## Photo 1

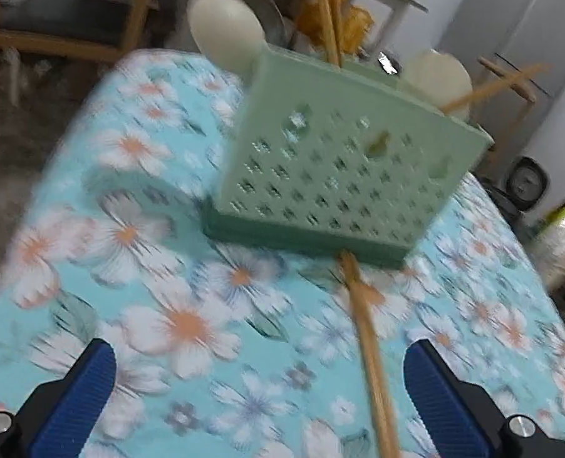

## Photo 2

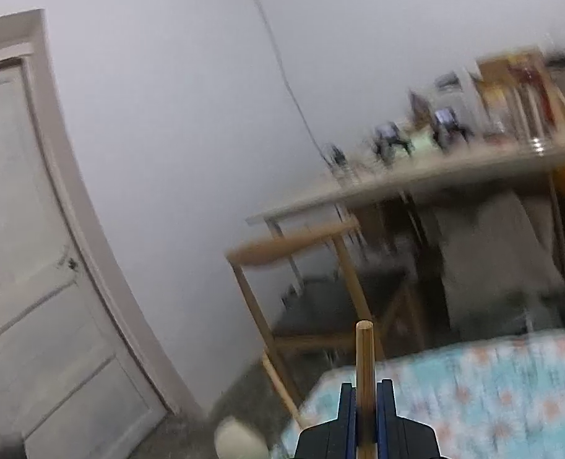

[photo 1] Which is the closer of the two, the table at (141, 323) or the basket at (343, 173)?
Of the table at (141, 323) and the basket at (343, 173), nearest the camera position is the table.
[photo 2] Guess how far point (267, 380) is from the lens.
The camera sees point (267, 380) at a depth of 1.676 m.
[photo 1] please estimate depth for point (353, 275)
The picture puts point (353, 275) at a depth of 0.290 m.
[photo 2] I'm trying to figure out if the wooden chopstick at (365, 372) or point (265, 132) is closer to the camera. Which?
Comparing how far the wooden chopstick at (365, 372) and point (265, 132) are from the camera, the nearer is the wooden chopstick at (365, 372).
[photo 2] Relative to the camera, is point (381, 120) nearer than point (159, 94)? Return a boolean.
false
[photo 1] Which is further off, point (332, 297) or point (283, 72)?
Of point (332, 297) and point (283, 72), the more remote from the camera is point (332, 297).
